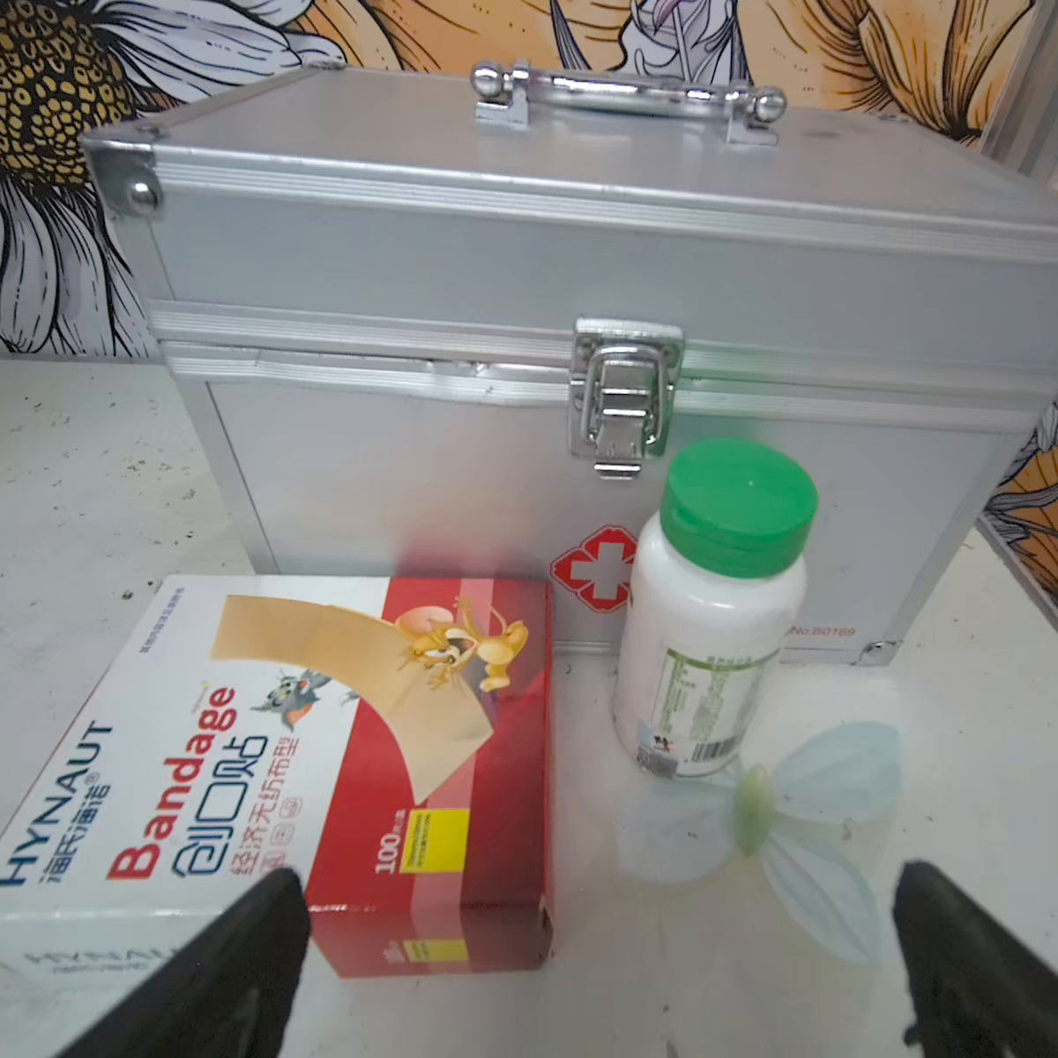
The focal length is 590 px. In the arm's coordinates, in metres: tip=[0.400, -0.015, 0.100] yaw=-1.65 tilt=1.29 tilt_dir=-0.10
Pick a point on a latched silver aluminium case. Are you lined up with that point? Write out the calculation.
Latched silver aluminium case: pixel (593, 240)
Going straight down, the gripper lands at: (581, 1031)
Offset right in the picture ≈ -0.005 m (measured parallel to the ground, though from here the point appears right of the landing spot)
Offset up in the picture ≈ 0.119 m
Picture right, in the arm's axes = (cos(yaw), sin(yaw)) = (cos(-1.65), sin(-1.65)) = (-0.079, -0.997)
Picture up, in the arm's axes = (-sin(yaw), cos(yaw)) = (0.997, -0.079)
Move = offset right * picture right + offset up * picture up = -0.005 * (-0.079, -0.997) + 0.119 * (0.997, -0.079) = (0.119, -0.004) m
New position = tip + move = (0.400, -0.015) + (0.119, -0.004) = (0.519, -0.019) m
Length of the move = sqrt(0.119^2 + (-0.004)^2) = 0.119 m
Lined up (within 0.02 m)? 0.119 >= 0.02, so no
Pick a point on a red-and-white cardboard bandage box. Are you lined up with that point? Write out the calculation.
Red-and-white cardboard bandage box: pixel (280, 760)
Going straight down, the gripper lands at: (581, 1031)
Offset right in the picture ≈ -0.083 m
Offset up in the picture ≈ 0.045 m
Picture right, in the arm's axes = (cos(yaw), sin(yaw)) = (cos(-1.65), sin(-1.65)) = (-0.079, -0.997)
Picture up, in the arm's axes = (-sin(yaw), cos(yaw)) = (0.997, -0.079)
Move = offset right * picture right + offset up * picture up = -0.083 * (-0.079, -0.997) + 0.045 * (0.997, -0.079) = (0.051, 0.079) m
New position = tip + move = (0.400, -0.015) + (0.051, 0.079) = (0.451, 0.064) m
Length of the move = sqrt(0.051^2 + 0.079^2) = 0.094 m
Lined up (within 0.02 m)? 0.094 >= 0.02, so no
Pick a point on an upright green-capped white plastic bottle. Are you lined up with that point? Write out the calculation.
Upright green-capped white plastic bottle: pixel (712, 632)
Going straight down, the gripper lands at: (581, 1031)
Offset right in the picture ≈ 0.031 m
Offset up in the picture ≈ 0.067 m
Picture right, in the arm's axes = (cos(yaw), sin(yaw)) = (cos(-1.65), sin(-1.65)) = (-0.079, -0.997)
Picture up, in the arm's axes = (-sin(yaw), cos(yaw)) = (0.997, -0.079)
Move = offset right * picture right + offset up * picture up = 0.031 * (-0.079, -0.997) + 0.067 * (0.997, -0.079) = (0.064, -0.036) m
New position = tip + move = (0.400, -0.015) + (0.064, -0.036) = (0.464, -0.051) m
Length of the move = sqrt(0.064^2 + (-0.036)^2) = 0.073 m
Lined up (within 0.02 m)? 0.073 >= 0.02, so no
